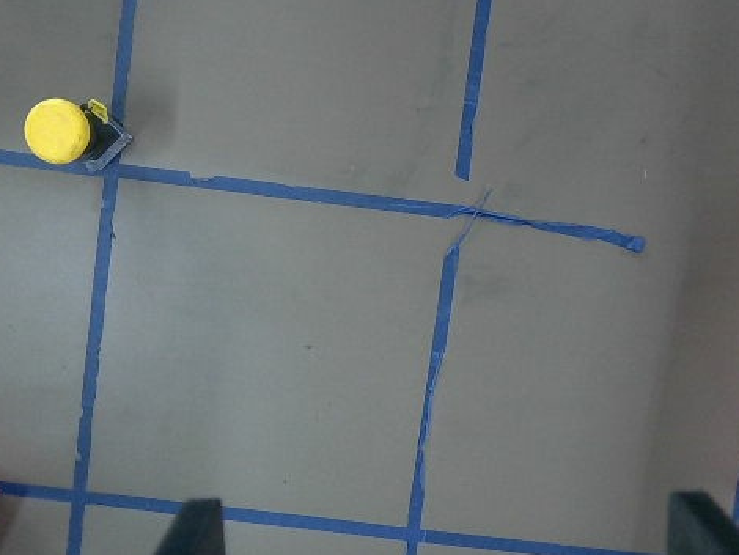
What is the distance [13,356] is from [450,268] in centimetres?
31.5

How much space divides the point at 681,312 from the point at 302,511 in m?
0.307

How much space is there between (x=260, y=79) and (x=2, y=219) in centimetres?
20.5

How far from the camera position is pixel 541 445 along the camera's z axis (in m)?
0.529

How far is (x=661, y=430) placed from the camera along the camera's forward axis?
0.527m

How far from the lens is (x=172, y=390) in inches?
20.68

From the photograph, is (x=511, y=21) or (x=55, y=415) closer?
(x=511, y=21)

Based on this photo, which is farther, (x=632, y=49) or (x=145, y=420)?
(x=145, y=420)

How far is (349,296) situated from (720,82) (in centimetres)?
29.8

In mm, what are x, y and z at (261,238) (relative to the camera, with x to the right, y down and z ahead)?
(-75, -28, 512)

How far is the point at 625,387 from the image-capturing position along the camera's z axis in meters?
0.523

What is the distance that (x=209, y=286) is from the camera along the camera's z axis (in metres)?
0.516

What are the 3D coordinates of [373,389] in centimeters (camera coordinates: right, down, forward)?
(0.3, 8.0, 52.4)

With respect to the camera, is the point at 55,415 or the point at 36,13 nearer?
the point at 36,13

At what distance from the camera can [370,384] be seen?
52.4 centimetres

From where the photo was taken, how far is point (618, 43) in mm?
494

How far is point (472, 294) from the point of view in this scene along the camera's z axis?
20.30 inches

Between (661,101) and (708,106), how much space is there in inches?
1.32

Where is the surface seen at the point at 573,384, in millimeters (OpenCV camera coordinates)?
(146, 77, 523)

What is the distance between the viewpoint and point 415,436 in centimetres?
52.8

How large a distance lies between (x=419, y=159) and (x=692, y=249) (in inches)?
8.02
